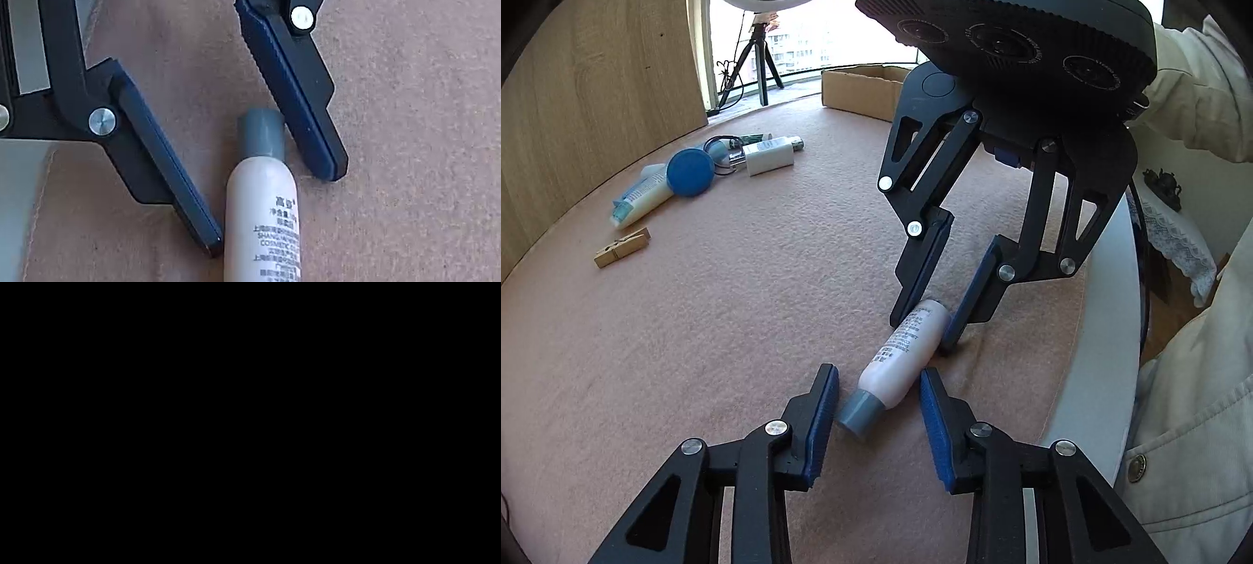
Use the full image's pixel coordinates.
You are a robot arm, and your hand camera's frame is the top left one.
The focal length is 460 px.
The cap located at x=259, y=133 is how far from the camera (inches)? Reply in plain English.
The z-distance from the camera to the cap located at x=259, y=133 is 5.4 in.
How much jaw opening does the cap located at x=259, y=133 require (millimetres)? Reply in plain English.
Measured across, the cap located at x=259, y=133 comes to 14 mm.
